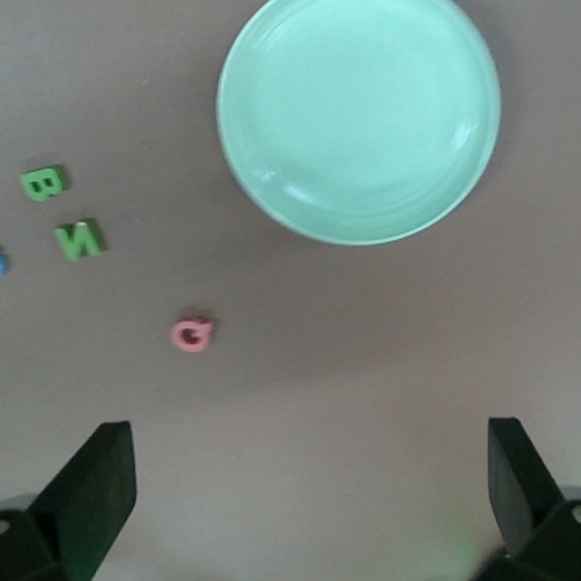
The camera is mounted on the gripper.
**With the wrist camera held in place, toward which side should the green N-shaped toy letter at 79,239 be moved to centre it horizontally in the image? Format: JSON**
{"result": "right"}

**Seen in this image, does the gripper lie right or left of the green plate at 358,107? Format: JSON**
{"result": "left"}

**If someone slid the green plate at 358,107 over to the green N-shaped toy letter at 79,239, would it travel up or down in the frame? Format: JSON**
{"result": "down"}

